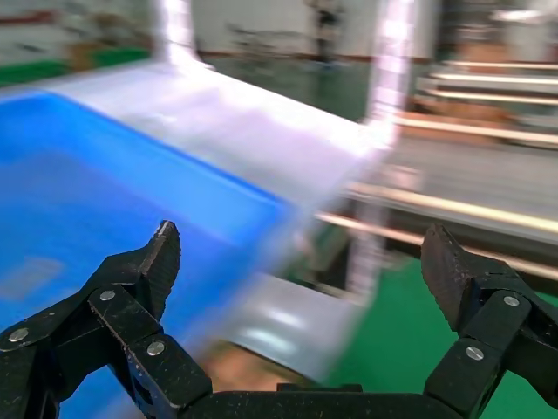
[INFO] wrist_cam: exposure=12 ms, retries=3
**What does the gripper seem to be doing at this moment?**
Moving with open, empty jaws

**depth of point (302, 206)
I need it in centimetres.**
About 41.9 centimeters

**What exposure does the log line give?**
12 ms

**What's the camera's distance to the spot at pixel (44, 192)? I need it in centimetres.**
About 39.3 centimeters

**Check whether point (110, 219) lies at a greater depth than point (98, 127).**
No

**Quick check: how far is point (302, 206) from the spot at pixel (44, 192)? I need it in centimetres.**
About 27.0 centimeters

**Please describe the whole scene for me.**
A black two-fingered gripper is in the foreground, with a motion-blurred indoor workspace behind it. A large blue bin is on the left beside a pale grey surface, and there are metal racks or shelves with light-coloured rails on the right. The floor is green.

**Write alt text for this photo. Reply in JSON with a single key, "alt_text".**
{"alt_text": "Open black gripper in front of a blurred workspace with a blue bin, metal shelving and a green floor"}

